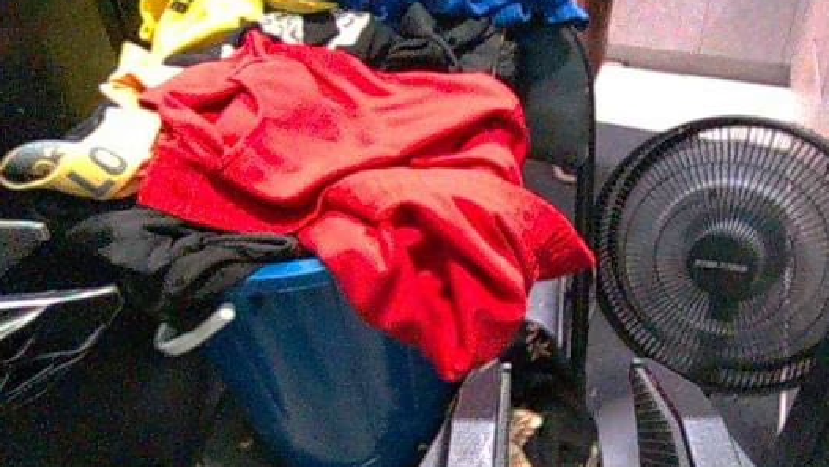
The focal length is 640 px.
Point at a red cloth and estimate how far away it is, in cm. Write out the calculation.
Position in the image: (391, 171)
Endpoints: (191, 68), (554, 276)
Size in the image = sqrt((554 - 191)^2 + (276 - 68)^2) = 418 px
Real size: about 31.9 cm
Distance = focal length * real size / size in the image = 640 * 31.9 / 418 = 48.8 cm
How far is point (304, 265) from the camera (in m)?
0.42
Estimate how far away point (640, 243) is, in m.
0.79
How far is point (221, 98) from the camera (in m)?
0.47
